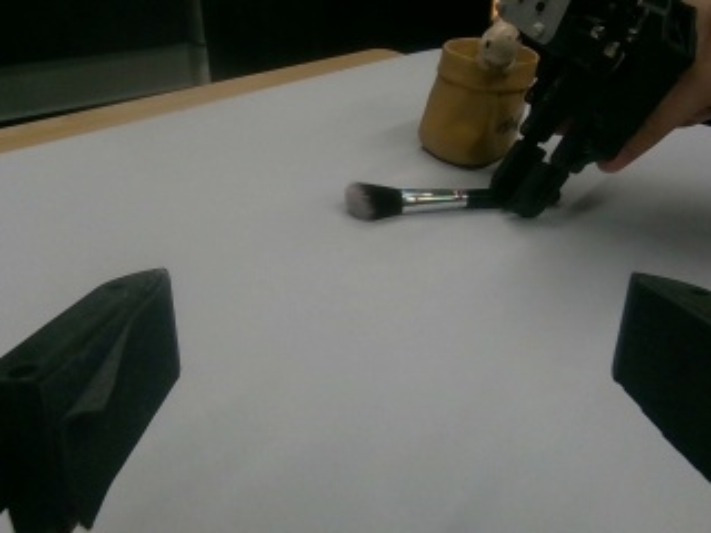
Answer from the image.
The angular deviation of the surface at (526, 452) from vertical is 90 degrees.
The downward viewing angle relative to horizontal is 38 degrees.
